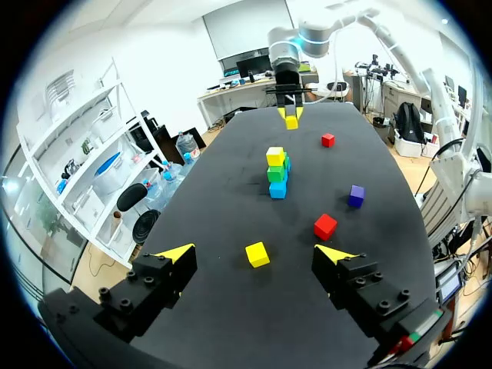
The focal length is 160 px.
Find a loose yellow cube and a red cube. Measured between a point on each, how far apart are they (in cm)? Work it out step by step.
Loose yellow cube: pixel (257, 254), depth: about 24.9 cm
Red cube: pixel (324, 226), depth: about 25.0 cm
Difference in the image plane: about 12.2 cm
Depth difference = 25.0 - 24.9 = 0.1 cm
Straight-line distance = sqrt(difference in the image plane^2 + depth difference^2) = sqrt(12.2^2 + 0.1^2) = 12.2 cm
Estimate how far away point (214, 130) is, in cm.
295.6
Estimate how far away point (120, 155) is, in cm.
106.0
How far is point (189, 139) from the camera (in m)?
2.035
